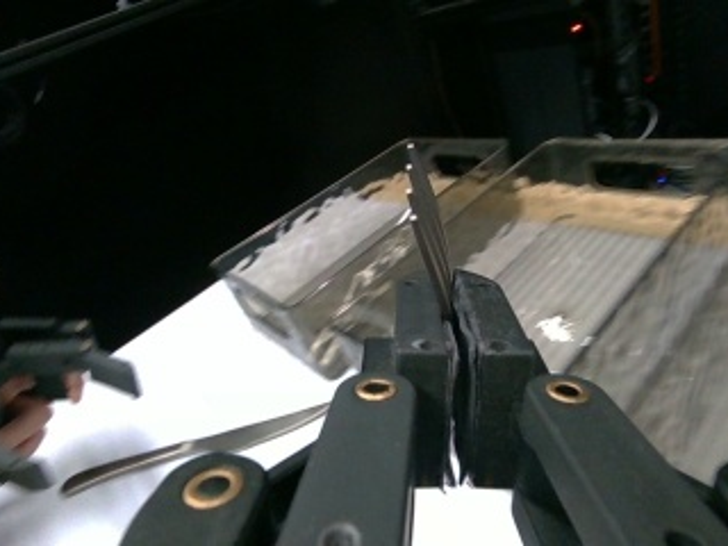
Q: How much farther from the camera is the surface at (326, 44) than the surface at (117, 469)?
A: Approx. 2.7 feet.
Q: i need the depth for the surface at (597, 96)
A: Approx. 5.0 feet.
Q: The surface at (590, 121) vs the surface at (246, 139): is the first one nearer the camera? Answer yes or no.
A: No.
